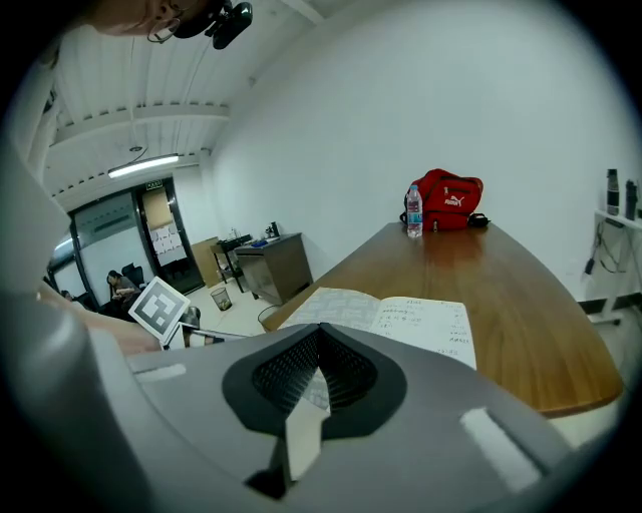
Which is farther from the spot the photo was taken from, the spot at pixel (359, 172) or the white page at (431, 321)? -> The spot at pixel (359, 172).
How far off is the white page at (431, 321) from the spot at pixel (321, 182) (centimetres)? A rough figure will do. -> Somewhere around 122 centimetres.
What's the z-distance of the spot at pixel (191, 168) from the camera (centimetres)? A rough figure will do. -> Estimated at 245 centimetres.
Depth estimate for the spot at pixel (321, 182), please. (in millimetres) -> That's 1182 millimetres.
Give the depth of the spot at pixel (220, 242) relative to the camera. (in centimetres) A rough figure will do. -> Depth: 215 centimetres.
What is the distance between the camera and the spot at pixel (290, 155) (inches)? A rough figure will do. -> 50 inches, roughly.
